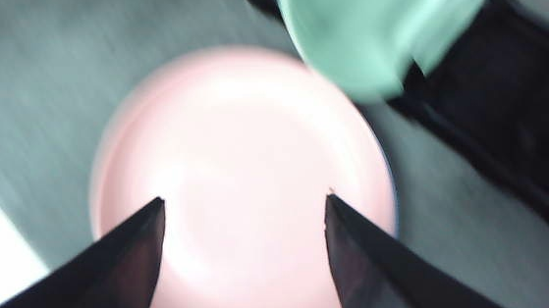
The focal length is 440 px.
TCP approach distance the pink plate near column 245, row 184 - 18.0 cm
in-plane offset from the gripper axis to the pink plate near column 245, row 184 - right by 0.1 cm and down by 10.2 cm
